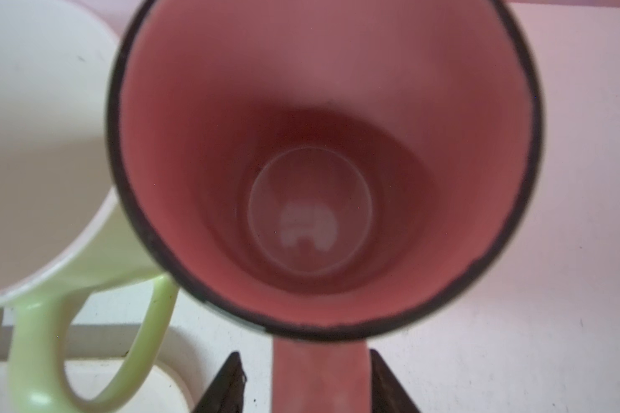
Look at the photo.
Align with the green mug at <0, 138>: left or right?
left

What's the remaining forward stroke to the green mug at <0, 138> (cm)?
about 4.0 centimeters

